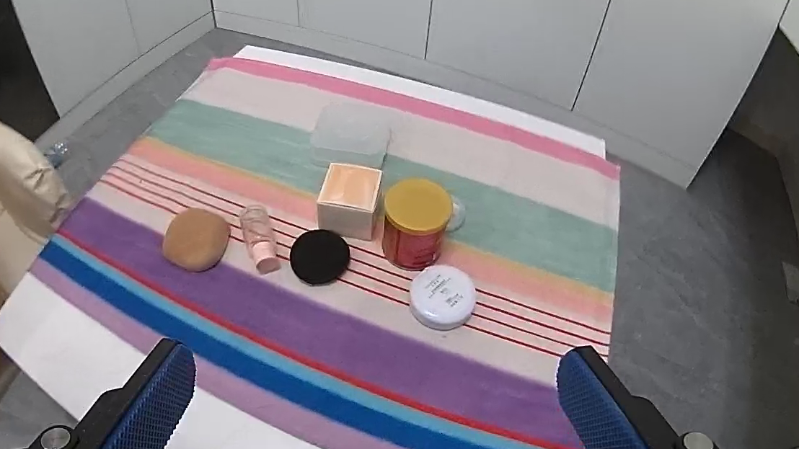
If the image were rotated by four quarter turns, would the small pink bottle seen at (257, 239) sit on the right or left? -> Left.
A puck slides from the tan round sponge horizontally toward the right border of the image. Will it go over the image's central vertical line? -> Yes.
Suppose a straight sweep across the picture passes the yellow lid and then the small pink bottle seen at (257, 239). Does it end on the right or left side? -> Left.
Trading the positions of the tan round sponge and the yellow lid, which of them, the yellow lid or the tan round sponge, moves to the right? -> The tan round sponge.
